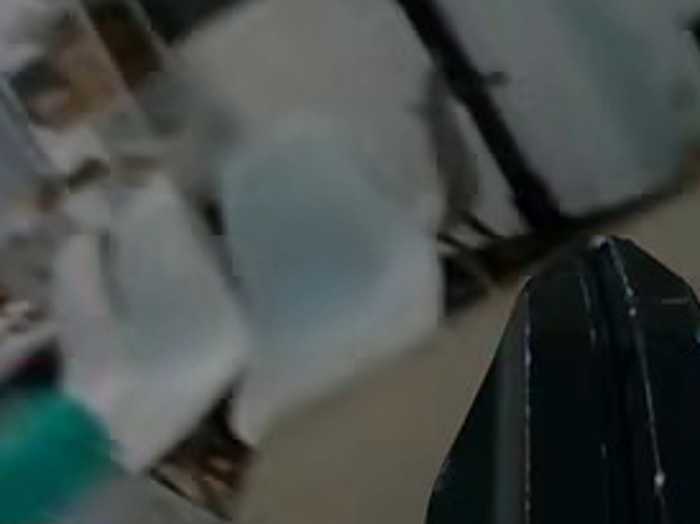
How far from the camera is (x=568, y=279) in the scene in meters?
0.09

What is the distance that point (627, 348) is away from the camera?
0.08m

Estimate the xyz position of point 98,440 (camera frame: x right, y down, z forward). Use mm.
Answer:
(-56, 40, 249)

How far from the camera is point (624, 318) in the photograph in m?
0.08

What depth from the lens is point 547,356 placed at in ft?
0.27

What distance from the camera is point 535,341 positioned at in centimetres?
8.6

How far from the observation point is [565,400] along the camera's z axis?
78 mm

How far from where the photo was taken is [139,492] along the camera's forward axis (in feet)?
0.78

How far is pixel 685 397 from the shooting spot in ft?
0.24

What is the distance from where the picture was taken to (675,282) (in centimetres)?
8.5
